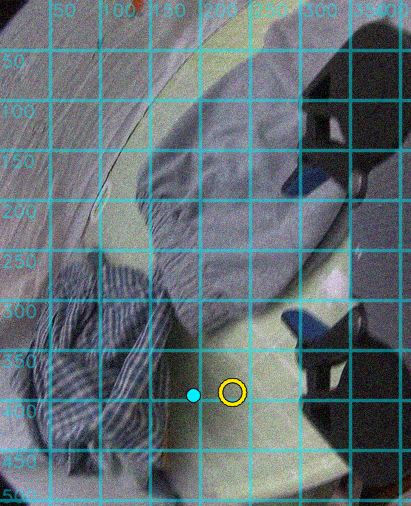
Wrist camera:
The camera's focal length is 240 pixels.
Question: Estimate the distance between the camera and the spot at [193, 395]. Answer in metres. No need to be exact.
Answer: ~0.26 meters.

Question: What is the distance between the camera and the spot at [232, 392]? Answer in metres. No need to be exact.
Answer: ~0.23 meters.

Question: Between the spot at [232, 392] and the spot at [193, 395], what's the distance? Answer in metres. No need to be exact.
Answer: ~0.06 meters.

